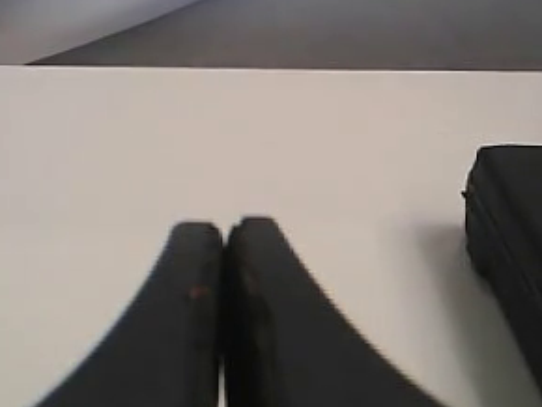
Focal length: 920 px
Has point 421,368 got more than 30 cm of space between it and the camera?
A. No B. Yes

B

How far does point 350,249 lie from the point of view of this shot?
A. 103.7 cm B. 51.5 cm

B

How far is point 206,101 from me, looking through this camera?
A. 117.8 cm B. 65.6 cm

B

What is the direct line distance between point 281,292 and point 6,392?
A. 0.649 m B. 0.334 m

B

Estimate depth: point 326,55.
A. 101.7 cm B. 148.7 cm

A

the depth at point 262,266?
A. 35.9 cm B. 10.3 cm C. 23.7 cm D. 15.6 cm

B

